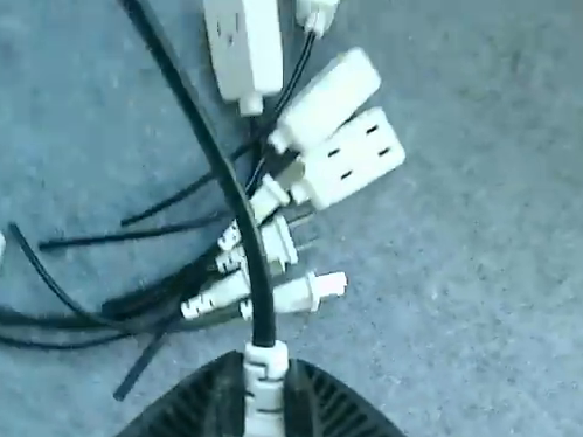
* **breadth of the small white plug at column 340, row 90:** 0.023 meters
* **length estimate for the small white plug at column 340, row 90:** 0.058 meters
